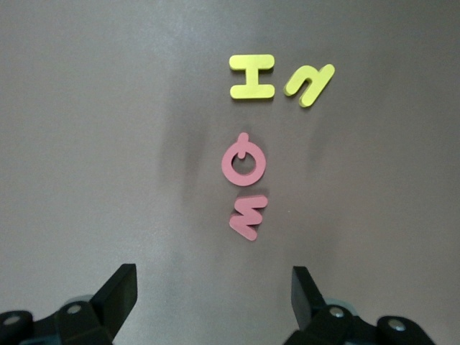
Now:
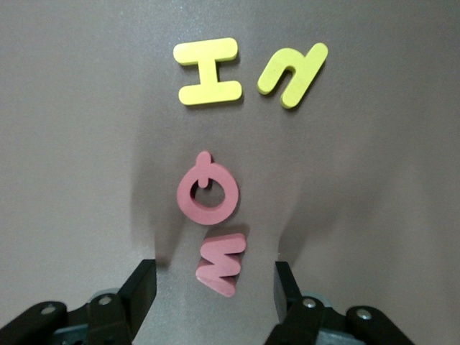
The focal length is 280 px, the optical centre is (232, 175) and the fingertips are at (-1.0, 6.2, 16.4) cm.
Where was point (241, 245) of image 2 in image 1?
[264, 202]
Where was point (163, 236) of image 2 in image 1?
[207, 192]
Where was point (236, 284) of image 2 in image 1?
[258, 231]
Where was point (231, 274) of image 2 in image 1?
[255, 223]
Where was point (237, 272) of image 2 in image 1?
[259, 222]
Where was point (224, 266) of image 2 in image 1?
[250, 217]
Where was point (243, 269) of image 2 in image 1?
[263, 221]
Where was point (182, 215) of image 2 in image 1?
[223, 177]
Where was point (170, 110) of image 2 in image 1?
[221, 101]
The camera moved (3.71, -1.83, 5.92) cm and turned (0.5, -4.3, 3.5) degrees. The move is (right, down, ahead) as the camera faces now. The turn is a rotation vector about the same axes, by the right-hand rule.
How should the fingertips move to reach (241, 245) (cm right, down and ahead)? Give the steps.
Same point in image 1: (264, 202)
Lens distortion: small
Without the rotation = (264, 202) rotated by (-0.5, 4.3, -3.5) degrees = (287, 202)
Parallax in x = 287 - 241 = 46 px
Pixels from centre = 287 - 232 = 55 px
Depth = (focal length * move right - pixels from centre * move ahead) / parallax = (280 * 3.71 - 55 * 5.92) / 46 = (1038.8 - 325.6) / 46 = 713.2 / 46 = 15.5 cm
Right of the camera = (x - centre x) * depth / focal length = (241 - 232) * 15.5 / 280 = 0.5 cm
Down from the camera = (y - centre y) * depth / focal length = (245 - 175) * 15.5 / 280 = 3.9 cm
Offset = (right, down, depth) - fingertips = (0.5, 3.9, 15.5) - (-1.0, 6.2, 16.4) = (1.5, -2.3, -0.9) cm
Is that point where the fingertips would close? no
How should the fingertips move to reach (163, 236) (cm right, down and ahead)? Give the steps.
Same point in image 1: (207, 192)
Lens distortion: small
Without the rotation = (207, 192) rotated by (-0.5, 4.3, -3.5) degrees = (229, 195)
Parallax in x = 229 - 163 = 66 px
Pixels from centre = 229 - 232 = -3 px
Depth = (focal length * move right - pixels from centre * move ahead) / parallax = (280 * 3.71 - (-3) * 5.92) / 66 = (1038.8 - (-17.76)) / 66 = 1056.56 / 66 = 16.0 cm
Right of the camera = (x - centre x) * depth / focal length = (163 - 232) * 16.0 / 280 = -3.9 cm
Down from the camera = (y - centre y) * depth / focal length = (236 - 175) * 16.0 / 280 = 3.5 cm
Offset = (right, down, depth) - fingertips = (-3.9, 3.5, 16.0) - (-1.0, 6.2, 16.4) = (-2.9, -2.7, -0.4) cm
Is that point where the fingertips would close? no
